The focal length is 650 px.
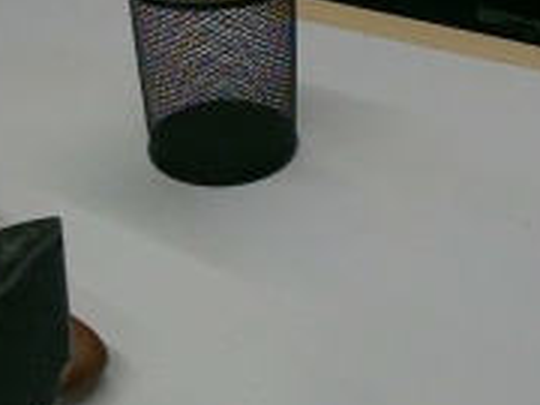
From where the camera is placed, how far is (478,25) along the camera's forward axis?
2.00m

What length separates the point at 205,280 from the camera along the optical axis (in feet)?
0.92

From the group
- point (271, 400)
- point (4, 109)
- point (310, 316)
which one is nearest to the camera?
point (271, 400)

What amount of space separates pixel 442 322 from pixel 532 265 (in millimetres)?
56

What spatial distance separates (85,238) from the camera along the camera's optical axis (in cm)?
30.5

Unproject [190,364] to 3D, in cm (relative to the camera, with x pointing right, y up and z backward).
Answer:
(-3.0, -6.1, -24.5)

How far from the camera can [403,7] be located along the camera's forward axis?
6.992ft

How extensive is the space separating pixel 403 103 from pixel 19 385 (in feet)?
1.16

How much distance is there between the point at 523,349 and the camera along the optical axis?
9.73 inches

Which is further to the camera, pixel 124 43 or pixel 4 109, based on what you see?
pixel 124 43

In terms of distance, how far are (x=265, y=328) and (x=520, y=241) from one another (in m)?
0.13

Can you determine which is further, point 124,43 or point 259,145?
point 124,43

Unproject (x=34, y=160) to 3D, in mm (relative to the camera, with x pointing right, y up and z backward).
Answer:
(-129, 23, -361)

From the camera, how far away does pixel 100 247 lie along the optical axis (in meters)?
0.30

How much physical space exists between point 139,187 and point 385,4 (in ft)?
6.39

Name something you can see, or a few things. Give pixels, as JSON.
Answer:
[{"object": "mesh cup", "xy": [220, 61]}]

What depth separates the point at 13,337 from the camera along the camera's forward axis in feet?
0.25

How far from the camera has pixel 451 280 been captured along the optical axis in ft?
0.91
